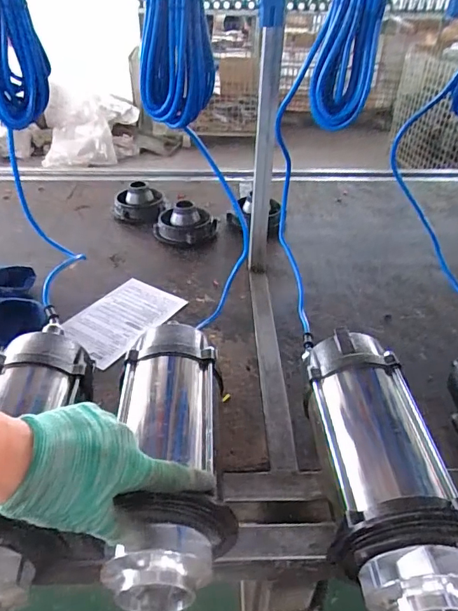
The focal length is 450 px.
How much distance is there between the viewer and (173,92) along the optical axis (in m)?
0.57

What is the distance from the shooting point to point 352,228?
108.3 cm

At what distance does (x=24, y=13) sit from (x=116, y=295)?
1.482 feet

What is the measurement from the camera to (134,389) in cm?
52.3

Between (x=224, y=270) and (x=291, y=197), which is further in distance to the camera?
(x=291, y=197)

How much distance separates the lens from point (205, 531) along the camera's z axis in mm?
407

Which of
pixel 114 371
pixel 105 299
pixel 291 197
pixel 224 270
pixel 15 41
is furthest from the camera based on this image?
pixel 291 197

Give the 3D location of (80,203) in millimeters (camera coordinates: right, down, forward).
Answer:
(-398, -274, 1204)

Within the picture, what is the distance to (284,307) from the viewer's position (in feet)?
2.71

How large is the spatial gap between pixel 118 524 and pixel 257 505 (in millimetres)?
217

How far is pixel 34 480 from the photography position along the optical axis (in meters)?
0.31

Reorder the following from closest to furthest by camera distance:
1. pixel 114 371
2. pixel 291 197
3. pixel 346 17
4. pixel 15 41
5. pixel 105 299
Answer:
pixel 346 17, pixel 15 41, pixel 114 371, pixel 105 299, pixel 291 197

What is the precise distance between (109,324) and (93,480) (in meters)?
0.47

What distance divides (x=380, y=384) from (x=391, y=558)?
0.567 ft

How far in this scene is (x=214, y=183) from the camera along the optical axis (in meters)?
1.25

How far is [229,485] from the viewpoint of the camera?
52.9cm

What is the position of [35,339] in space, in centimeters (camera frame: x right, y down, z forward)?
(-24.0, 4.2, 55.6)

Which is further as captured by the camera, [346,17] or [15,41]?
[15,41]

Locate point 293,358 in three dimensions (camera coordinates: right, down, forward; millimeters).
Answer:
(102, 83, 712)

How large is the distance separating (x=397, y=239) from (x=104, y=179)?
83.7 centimetres

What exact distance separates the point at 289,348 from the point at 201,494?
0.38 meters

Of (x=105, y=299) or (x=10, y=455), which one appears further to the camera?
(x=105, y=299)

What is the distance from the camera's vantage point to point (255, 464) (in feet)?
1.82
